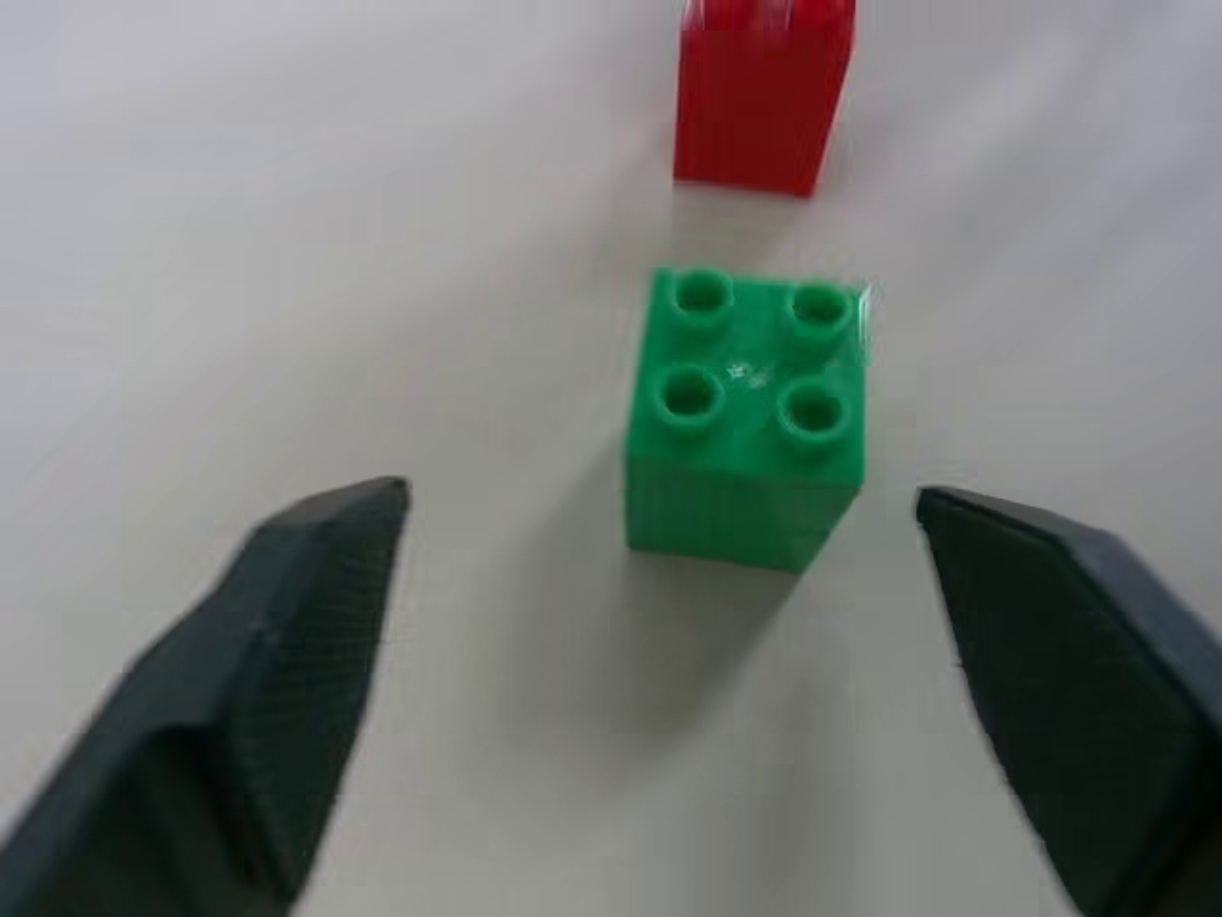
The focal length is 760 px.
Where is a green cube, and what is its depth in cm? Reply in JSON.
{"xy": [749, 419], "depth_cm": 10.6}
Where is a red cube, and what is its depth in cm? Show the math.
Location: (764, 92)
Opposite edges: (676, 91), (838, 99)
Size in pixels = sqrt((838 - 676)^2 + (99 - 91)^2) = 162 px
Real size ≈ 3.4 cm
Distance = focal length * real size / size in pixels = 760 * 3.4 / 162 = 16.0 cm
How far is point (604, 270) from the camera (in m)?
0.166
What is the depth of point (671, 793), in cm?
11.5
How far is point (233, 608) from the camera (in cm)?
6.4
